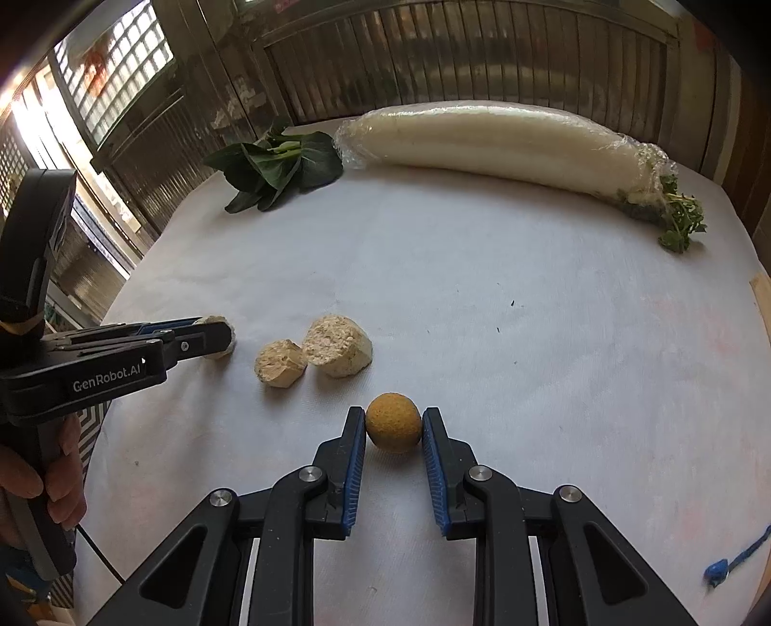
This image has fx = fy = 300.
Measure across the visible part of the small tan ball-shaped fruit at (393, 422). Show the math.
Physical size ≈ 2.4 cm
Edges: (393, 393), (393, 452)
Size in the image = 452 − 393 = 59 px
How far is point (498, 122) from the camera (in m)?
0.167
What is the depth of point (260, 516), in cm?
6.3
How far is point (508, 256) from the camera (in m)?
0.169
